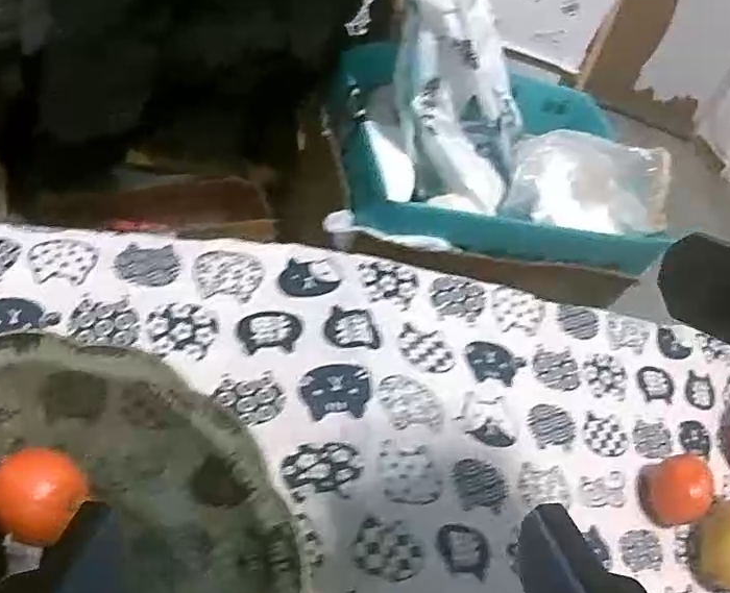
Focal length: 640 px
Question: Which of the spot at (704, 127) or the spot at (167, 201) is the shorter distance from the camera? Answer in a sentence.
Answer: From the camera's viewpoint, the closer of the spot at (704, 127) and the spot at (167, 201) is the spot at (167, 201).

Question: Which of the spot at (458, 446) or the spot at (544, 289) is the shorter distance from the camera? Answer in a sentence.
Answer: From the camera's viewpoint, the closer of the spot at (458, 446) and the spot at (544, 289) is the spot at (458, 446).

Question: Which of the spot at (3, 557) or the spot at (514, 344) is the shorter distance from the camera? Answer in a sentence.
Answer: From the camera's viewpoint, the closer of the spot at (3, 557) and the spot at (514, 344) is the spot at (3, 557).

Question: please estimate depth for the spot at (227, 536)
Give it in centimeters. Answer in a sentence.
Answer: The distance between the lens and the spot at (227, 536) is 29.1 cm.

